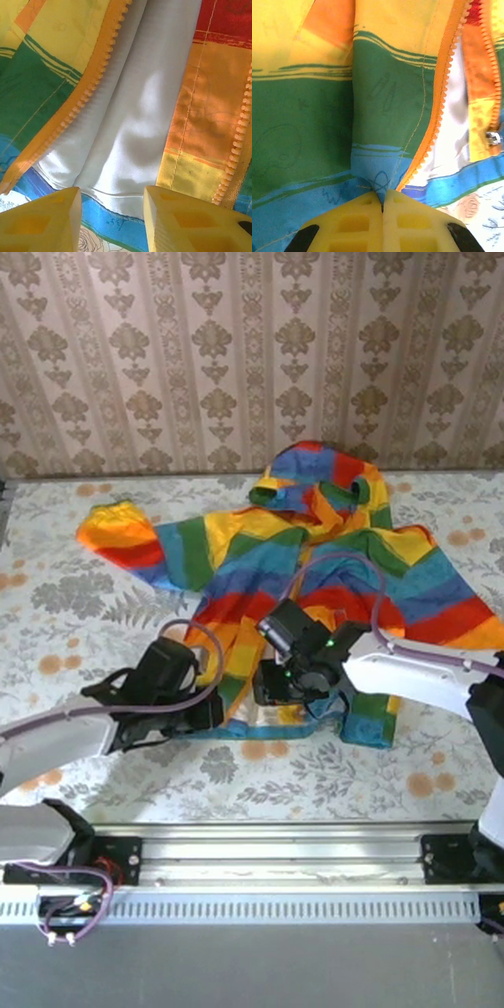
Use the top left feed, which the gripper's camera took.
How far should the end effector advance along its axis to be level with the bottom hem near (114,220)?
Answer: Looks like 3.4 cm.
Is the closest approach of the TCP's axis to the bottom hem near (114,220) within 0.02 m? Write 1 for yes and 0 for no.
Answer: 0
